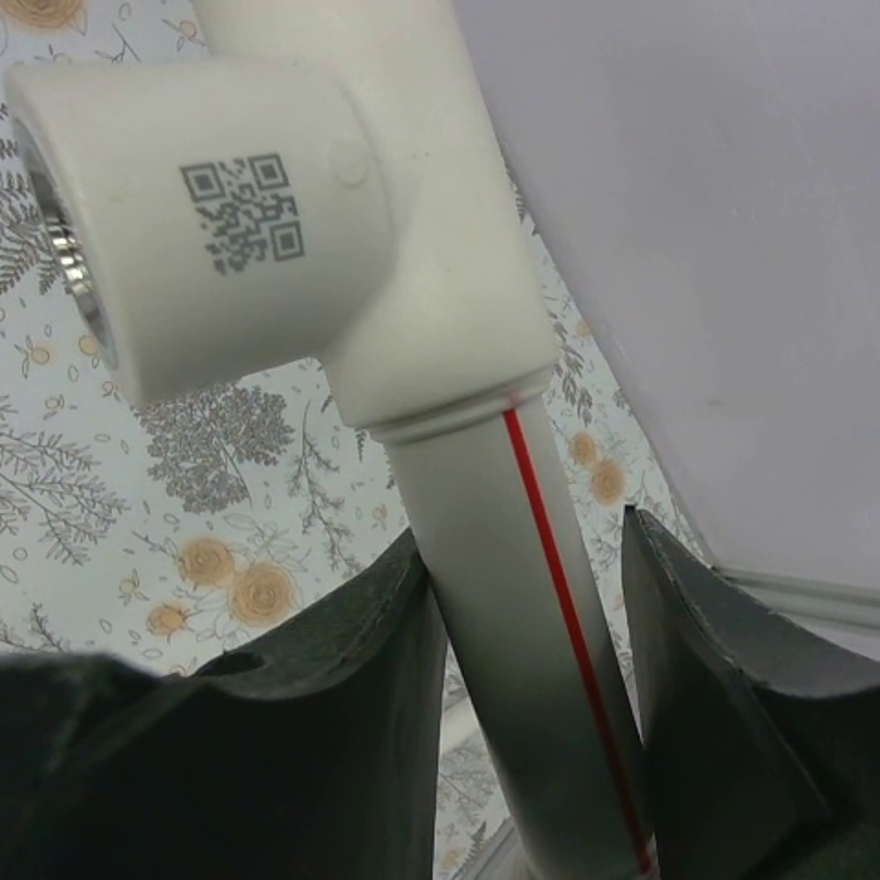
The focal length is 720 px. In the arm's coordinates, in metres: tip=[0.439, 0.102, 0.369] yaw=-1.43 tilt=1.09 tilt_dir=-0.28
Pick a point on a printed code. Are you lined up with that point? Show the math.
Printed code: pixel (244, 200)
Spot straight below the gripper: (170, 502)
Gap right in the picture ≈ -0.071 m (measured parallel to the ground, though from here the point appears right of the landing spot)
Gap up in the picture ≈ 0.039 m
Picture right, in the arm's axes = (cos(yaw), sin(yaw)) = (cos(-1.43), sin(-1.43)) = (0.140, -0.990)
Picture up, in the arm's axes = (-sin(yaw), cos(yaw)) = (0.990, 0.140)
Move = gap right · picture right + gap up · picture up = -0.071 · (0.140, -0.990) + 0.039 · (0.990, 0.140) = (0.029, 0.076) m
New position = tip + move = (0.439, 0.102) + (0.029, 0.076) = (0.468, 0.178) m
Distance to move = √(0.029² + 0.076²) = 0.081 m
Lined up (within 0.02 m)? 0.081 ≥ 0.02, so no
